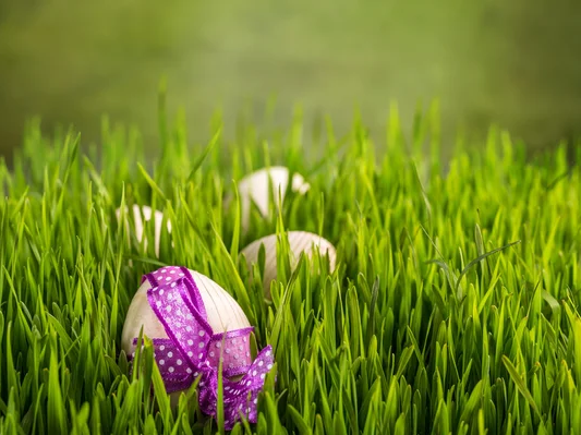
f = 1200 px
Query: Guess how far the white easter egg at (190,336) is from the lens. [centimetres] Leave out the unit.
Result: 41.2
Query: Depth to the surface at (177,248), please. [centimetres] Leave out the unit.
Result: 47.6
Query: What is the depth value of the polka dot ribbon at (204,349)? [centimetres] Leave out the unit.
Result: 41.4
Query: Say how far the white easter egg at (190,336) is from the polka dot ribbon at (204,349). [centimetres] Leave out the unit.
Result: 0.7
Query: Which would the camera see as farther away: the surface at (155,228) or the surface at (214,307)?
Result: surface at (155,228)
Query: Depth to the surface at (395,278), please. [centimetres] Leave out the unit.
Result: 45.1
